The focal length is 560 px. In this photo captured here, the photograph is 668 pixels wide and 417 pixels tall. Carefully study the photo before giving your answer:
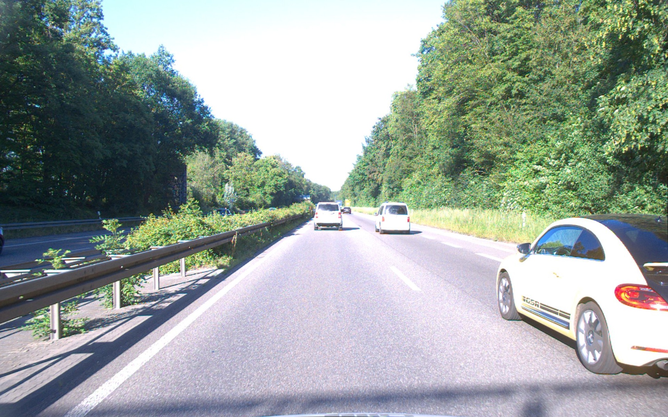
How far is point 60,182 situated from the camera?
4135cm

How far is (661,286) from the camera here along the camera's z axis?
15.2 ft

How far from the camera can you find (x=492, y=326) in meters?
7.51

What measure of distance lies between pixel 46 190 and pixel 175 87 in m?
23.4

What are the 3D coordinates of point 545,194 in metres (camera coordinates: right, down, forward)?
(10.85, -0.52, 29.54)

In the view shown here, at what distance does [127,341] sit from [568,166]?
2394 cm

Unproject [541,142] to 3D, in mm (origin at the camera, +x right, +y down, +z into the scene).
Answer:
(11991, -3513, 33315)

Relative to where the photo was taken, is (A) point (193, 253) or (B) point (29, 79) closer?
(A) point (193, 253)

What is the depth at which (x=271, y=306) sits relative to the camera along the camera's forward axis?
8.72 metres

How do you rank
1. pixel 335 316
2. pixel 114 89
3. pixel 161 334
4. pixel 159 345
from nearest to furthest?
pixel 159 345
pixel 161 334
pixel 335 316
pixel 114 89

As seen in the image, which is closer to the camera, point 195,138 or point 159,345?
point 159,345

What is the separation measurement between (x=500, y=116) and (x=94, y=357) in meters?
33.0

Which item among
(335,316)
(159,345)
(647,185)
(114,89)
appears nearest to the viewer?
(159,345)

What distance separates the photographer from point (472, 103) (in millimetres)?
41162

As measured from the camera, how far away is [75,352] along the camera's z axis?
593 centimetres

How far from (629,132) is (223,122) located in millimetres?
51595

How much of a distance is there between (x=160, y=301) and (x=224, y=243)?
6.75 metres

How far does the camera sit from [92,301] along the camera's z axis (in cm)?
965

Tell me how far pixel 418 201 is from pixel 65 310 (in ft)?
212

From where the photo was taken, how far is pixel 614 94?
827 inches

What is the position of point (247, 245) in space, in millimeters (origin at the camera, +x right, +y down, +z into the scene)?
(-3032, 1277, 18593)

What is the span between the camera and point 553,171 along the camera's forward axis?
28520mm

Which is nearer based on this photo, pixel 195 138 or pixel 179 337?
pixel 179 337
